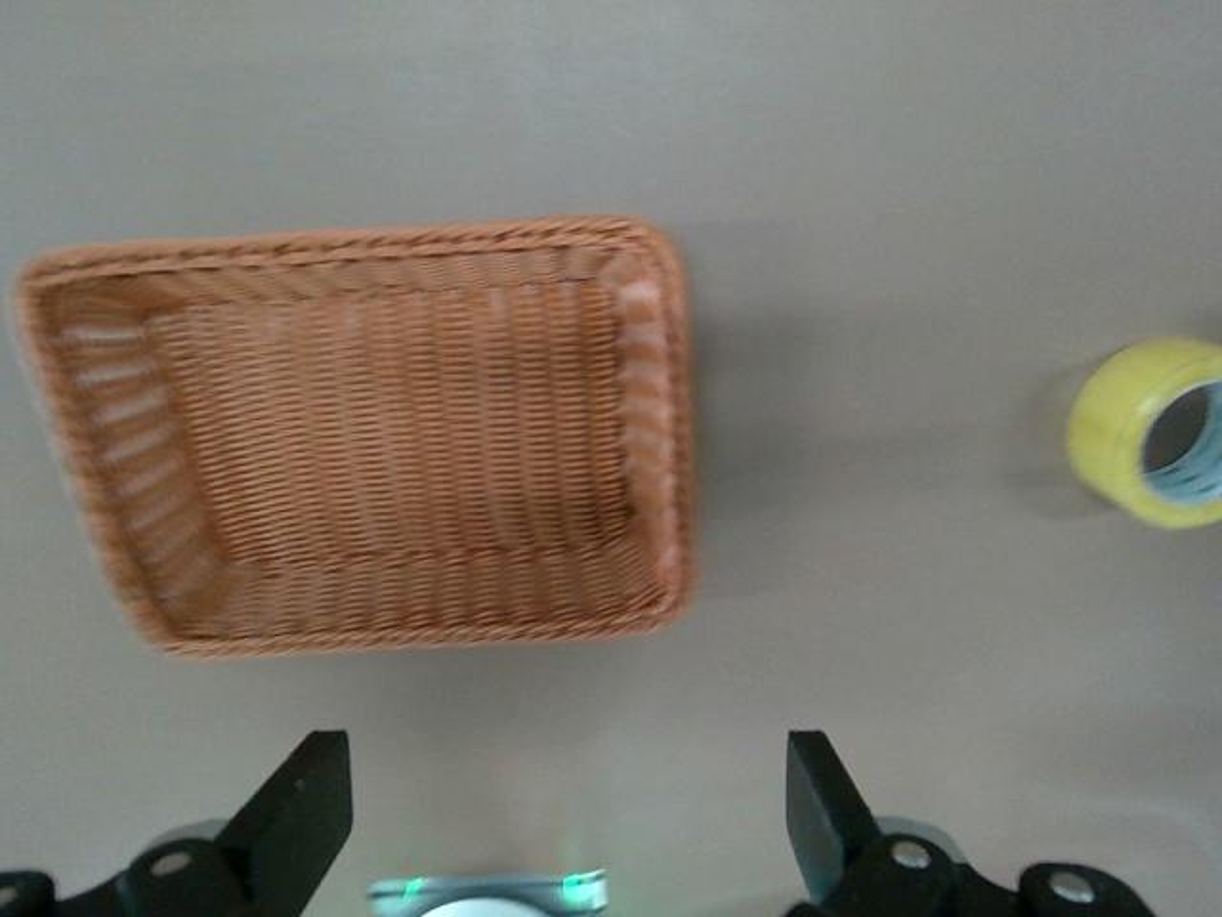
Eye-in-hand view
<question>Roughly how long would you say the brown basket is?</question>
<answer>Roughly 33.5 cm</answer>
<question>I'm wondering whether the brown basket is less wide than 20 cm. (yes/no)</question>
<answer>No</answer>
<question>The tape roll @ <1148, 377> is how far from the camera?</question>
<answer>Roughly 43.1 cm</answer>
